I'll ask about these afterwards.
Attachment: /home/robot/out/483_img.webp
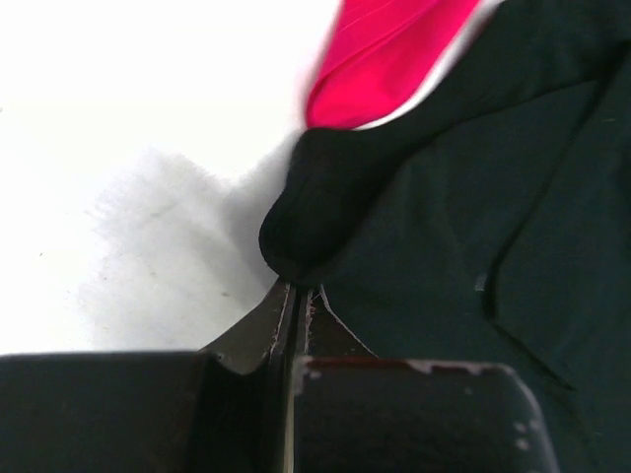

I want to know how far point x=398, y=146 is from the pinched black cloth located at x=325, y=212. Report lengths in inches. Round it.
2in

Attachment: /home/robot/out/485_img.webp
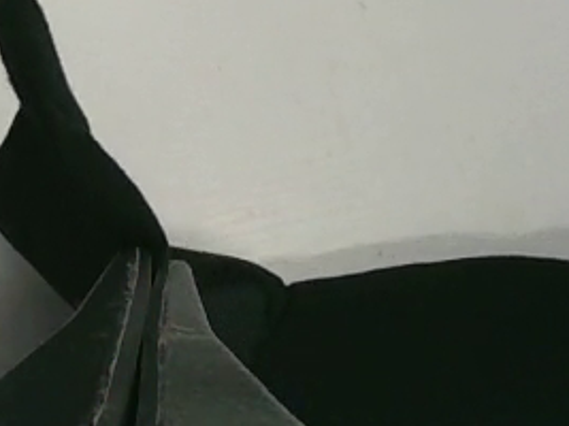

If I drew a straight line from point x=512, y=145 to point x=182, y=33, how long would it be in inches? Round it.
8in

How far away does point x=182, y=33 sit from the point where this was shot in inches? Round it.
15in

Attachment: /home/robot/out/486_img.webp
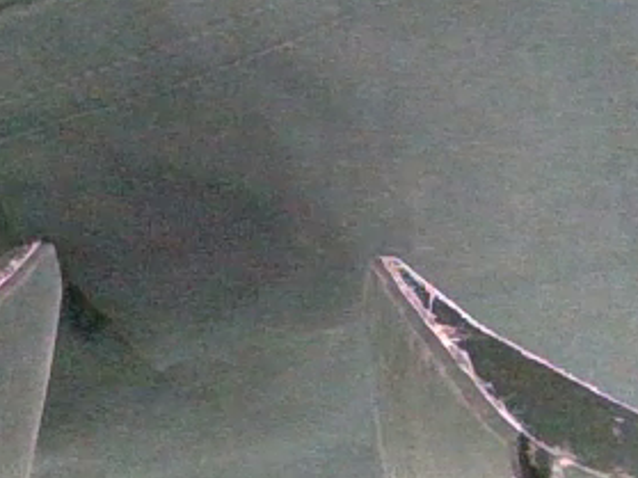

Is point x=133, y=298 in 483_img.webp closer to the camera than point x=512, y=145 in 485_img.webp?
yes

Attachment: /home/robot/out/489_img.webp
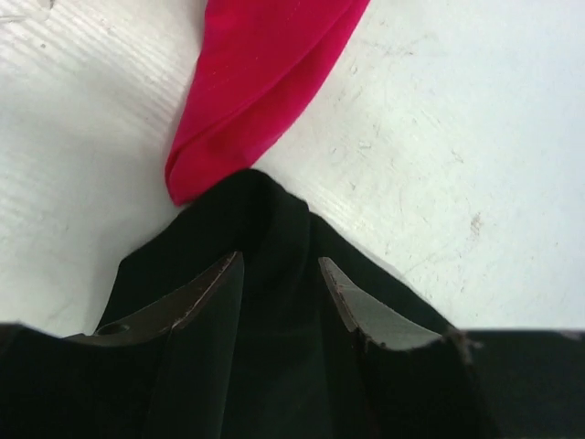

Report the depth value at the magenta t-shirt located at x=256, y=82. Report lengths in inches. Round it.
5in

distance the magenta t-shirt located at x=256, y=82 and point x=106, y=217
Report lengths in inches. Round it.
3in

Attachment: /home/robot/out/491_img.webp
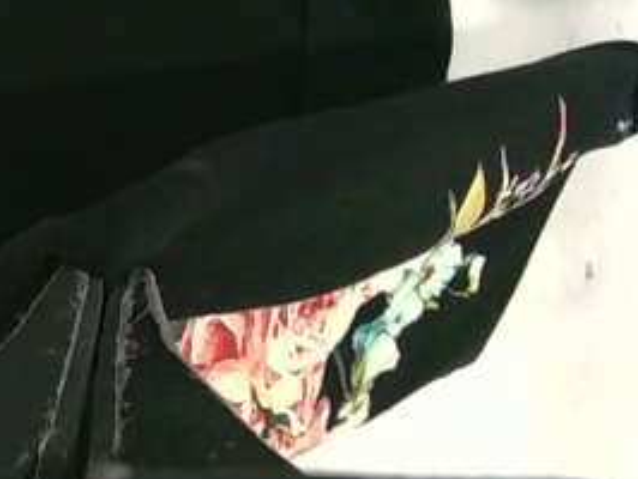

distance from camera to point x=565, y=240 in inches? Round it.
22in

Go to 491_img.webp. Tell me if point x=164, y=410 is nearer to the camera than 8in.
yes

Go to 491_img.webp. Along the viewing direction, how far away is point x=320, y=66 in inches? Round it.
14in

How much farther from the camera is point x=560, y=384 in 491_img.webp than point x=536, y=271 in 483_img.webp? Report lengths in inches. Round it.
13in

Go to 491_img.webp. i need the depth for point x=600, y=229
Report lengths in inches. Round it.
23in

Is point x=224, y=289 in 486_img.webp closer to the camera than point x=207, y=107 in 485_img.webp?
yes

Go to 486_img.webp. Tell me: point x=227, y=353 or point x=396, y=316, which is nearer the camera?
point x=396, y=316

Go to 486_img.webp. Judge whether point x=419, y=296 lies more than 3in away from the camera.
yes

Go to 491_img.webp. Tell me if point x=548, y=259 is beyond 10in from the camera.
yes

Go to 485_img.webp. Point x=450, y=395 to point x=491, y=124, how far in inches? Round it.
6in

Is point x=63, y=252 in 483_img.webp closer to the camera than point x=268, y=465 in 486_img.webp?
yes

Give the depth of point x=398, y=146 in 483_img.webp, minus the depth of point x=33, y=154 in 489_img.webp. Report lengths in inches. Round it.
2in

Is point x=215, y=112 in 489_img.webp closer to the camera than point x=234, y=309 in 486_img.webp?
yes

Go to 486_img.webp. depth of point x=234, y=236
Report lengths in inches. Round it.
7in

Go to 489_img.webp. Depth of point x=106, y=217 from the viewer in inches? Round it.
6in

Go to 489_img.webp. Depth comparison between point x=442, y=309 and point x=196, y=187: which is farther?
point x=442, y=309

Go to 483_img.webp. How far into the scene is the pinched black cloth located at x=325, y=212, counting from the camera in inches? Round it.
7in

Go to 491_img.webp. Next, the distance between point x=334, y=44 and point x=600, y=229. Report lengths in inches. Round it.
11in

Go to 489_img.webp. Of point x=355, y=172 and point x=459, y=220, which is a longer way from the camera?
point x=459, y=220

